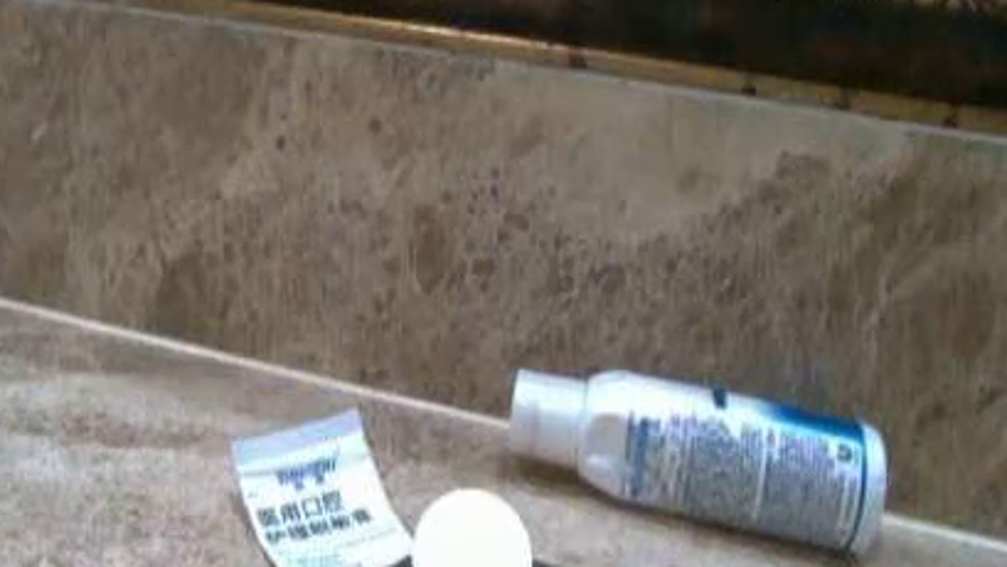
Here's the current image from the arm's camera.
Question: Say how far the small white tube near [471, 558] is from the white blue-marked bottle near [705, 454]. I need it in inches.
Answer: about 5.8 in

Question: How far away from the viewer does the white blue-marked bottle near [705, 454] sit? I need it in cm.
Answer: about 30.6 cm

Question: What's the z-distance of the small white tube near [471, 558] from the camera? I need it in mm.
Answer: about 195 mm

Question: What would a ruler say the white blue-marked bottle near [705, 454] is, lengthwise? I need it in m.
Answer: about 0.141 m

